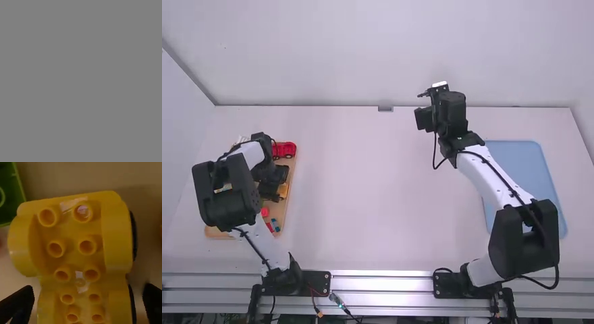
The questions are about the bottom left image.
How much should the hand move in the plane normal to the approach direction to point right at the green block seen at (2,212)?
4.9 centimetres to the left, then 5.6 centimetres up
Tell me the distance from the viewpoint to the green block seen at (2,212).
7.3 centimetres
